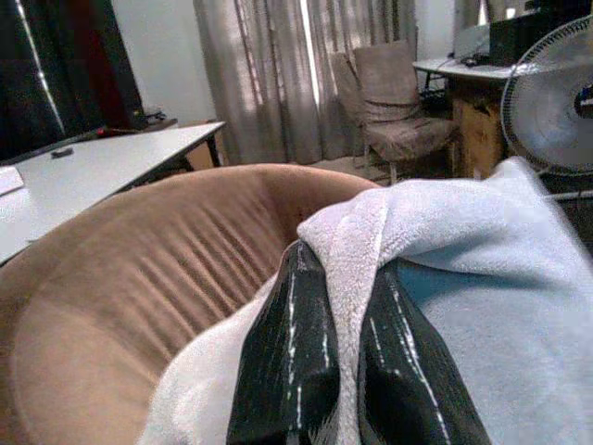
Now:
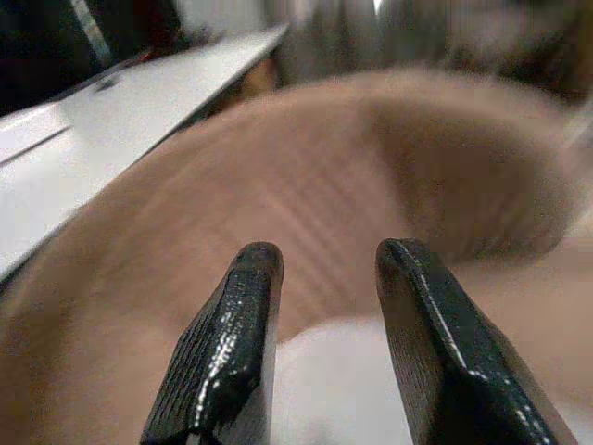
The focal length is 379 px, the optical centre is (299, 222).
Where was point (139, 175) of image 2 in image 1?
[83, 219]
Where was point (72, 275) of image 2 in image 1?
[23, 282]
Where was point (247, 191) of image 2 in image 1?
[164, 235]
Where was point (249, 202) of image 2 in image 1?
[165, 242]
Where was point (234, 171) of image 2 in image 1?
[156, 221]
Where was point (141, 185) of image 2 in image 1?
[83, 226]
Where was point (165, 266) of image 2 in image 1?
[94, 282]
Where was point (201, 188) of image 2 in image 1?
[129, 230]
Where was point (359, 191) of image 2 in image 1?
[250, 241]
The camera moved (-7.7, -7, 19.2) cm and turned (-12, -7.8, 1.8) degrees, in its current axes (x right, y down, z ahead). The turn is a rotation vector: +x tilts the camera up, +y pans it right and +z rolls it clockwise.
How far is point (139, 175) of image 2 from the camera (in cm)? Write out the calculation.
In image 1: (83, 219)
Lens distortion: small
Corrected for the turn = (83, 219) rotated by (12, 7.8, -1.8) degrees = (142, 147)
Disparity in y = 147 - 175 = -28 px
Pixels from centre = 147 - 222 = -75 px
Depth = (focal length × move down - pixels from centre × move ahead) / disparity = (379 × (-7) - (-75) × 19.2) / (-28) = (-2653 - (-1440)) / (-28) = -1213 / (-28) = 43.3 cm
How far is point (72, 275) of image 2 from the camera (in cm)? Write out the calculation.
In image 1: (23, 282)
Lens distortion: small
Corrected for the turn = (23, 282) rotated by (12, 7.8, -1.8) degrees = (99, 207)
Disparity in y = 207 - 275 = -68 px
Pixels from centre = 207 - 222 = -15 px
Depth = (focal length × move down - pixels from centre × move ahead) / disparity = (379 × (-7) - (-15) × 19.2) / (-68) = (-2653 - (-288)) / (-68) = -2365 / (-68) = 34.8 cm
